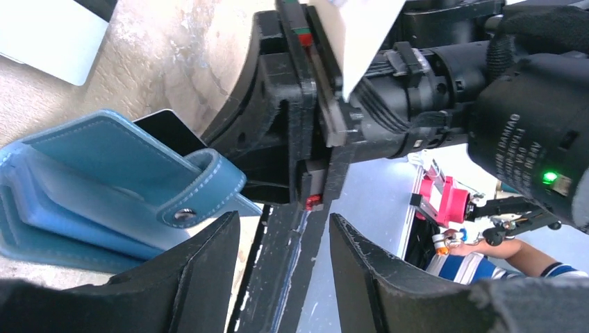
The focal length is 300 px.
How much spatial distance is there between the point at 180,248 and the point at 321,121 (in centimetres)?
6.7

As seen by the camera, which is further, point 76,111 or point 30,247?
point 76,111

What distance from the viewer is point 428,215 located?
850 mm

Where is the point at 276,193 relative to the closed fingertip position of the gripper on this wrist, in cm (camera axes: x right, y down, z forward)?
(-0.6, -0.9, 3.7)

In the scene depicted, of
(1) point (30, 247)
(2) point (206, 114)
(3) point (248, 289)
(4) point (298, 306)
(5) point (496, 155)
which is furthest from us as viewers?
(4) point (298, 306)

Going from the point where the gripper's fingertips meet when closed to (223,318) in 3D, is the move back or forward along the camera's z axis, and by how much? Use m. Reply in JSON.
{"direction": "back", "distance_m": 0.036}

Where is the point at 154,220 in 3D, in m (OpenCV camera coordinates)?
(-0.065, 0.023, 0.133)

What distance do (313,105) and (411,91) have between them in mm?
53

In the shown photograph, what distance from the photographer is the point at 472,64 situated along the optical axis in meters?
0.145

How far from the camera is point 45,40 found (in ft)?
0.416

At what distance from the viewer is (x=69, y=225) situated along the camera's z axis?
0.339ft

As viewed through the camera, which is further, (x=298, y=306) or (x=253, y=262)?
(x=298, y=306)

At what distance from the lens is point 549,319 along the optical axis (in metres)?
0.031

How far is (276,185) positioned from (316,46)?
0.080m

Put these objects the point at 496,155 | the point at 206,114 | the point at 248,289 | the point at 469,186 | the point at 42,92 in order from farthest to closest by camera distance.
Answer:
the point at 469,186
the point at 248,289
the point at 206,114
the point at 42,92
the point at 496,155

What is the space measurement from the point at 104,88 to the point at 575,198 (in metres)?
0.215

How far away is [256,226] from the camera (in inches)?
11.33

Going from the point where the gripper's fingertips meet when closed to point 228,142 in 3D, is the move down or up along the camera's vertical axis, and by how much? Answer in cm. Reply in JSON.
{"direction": "up", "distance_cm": 3.8}

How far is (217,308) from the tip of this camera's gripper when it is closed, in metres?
0.056

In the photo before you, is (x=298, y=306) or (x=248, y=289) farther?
(x=298, y=306)

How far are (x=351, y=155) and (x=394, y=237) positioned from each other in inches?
22.76

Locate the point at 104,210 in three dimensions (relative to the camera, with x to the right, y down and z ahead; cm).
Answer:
(-7.5, 1.6, 11.4)

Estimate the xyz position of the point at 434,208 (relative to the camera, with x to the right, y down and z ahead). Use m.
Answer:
(0.391, 0.114, 0.861)

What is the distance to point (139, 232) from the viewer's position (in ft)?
0.408

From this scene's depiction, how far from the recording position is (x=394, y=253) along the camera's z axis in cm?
67.2

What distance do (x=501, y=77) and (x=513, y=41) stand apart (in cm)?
3.8

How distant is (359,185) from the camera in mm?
459
